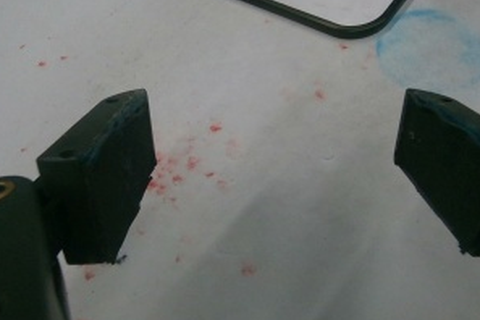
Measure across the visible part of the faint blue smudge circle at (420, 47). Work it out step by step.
Real size ~ 4.4 cm
Edges: (391, 25), (471, 85)
Size in pixels = sqrt((471 - 391)**2 + (85 - 25)**2) = 100 px
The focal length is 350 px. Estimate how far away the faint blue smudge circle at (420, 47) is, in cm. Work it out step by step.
Distance = focal length * real size / size in pixels = 350 * 4.4 / 100 = 15.4 cm
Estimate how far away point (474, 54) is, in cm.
14.6
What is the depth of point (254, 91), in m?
0.15
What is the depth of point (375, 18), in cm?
16.1
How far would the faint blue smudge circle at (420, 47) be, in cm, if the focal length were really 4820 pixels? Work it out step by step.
Distance = focal length * real size / size in pixels = 4820 * 4.4 / 100 = 212.1 cm
